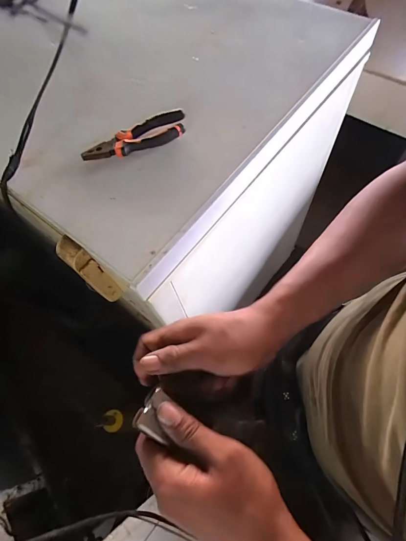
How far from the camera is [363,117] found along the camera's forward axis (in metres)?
1.075

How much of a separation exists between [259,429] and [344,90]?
0.652m

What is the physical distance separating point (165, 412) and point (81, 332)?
110.5 cm

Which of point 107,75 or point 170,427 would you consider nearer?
point 170,427

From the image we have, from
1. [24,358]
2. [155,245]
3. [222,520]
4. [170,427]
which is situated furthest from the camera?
[24,358]

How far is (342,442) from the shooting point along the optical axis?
0.921 ft

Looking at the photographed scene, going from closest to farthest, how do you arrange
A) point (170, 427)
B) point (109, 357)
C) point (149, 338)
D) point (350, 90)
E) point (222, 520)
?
point (222, 520) < point (170, 427) < point (149, 338) < point (350, 90) < point (109, 357)

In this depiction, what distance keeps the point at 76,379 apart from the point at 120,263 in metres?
0.961

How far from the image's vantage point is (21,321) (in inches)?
45.26

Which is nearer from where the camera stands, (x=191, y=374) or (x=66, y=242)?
(x=191, y=374)

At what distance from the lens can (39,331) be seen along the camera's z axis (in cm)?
116.8

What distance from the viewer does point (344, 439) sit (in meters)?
0.278

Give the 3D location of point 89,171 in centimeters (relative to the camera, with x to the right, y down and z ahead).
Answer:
(-16.1, -14.1, 43.0)

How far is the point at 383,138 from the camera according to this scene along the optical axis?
106.2 centimetres

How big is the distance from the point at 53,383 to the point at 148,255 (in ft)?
3.169

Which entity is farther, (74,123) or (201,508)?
(74,123)

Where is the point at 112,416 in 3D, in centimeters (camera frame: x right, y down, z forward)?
(-31.6, 51.1, 105.8)

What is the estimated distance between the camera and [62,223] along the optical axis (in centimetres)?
40.0

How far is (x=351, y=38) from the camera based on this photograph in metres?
0.576

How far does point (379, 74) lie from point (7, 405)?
1.550 m

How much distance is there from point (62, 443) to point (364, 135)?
1497 millimetres

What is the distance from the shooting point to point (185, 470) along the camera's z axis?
22.5 cm

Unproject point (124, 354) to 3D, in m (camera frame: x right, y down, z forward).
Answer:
(-0.328, 0.350, 1.255)
